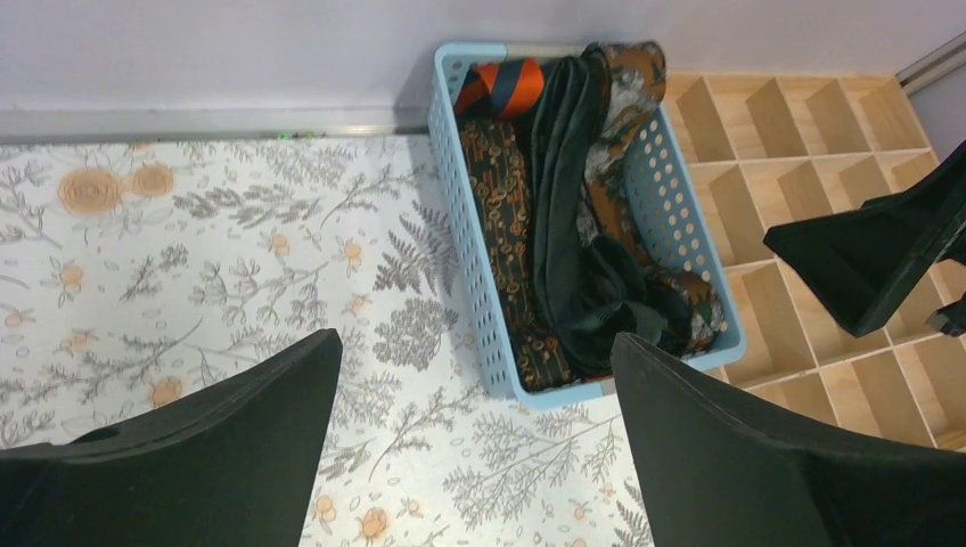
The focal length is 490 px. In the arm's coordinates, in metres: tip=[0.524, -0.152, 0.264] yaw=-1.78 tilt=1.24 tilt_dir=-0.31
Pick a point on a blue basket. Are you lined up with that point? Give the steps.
Blue basket: at (669, 217)
Spot straight below the gripper: (381, 411)
Error right in the image: about 0.242 m
Error up in the image: about 0.177 m
Image right, in the arm's axes = (cos(yaw), sin(yaw)) = (cos(-1.78), sin(-1.78)) = (-0.208, -0.978)
Image up, in the arm's axes = (-sin(yaw), cos(yaw)) = (0.978, -0.208)
Move = error right * image right + error up * image up = 0.242 * (-0.208, -0.978) + 0.177 * (0.978, -0.208) = (0.123, -0.273) m
Goal = tip + move = (0.524, -0.152) + (0.123, -0.273) = (0.647, -0.425) m
Distance to move = sqrt(0.123^2 + (-0.273)^2) = 0.299 m
Lined up (within 0.02 m)? 0.299 >= 0.02, so no
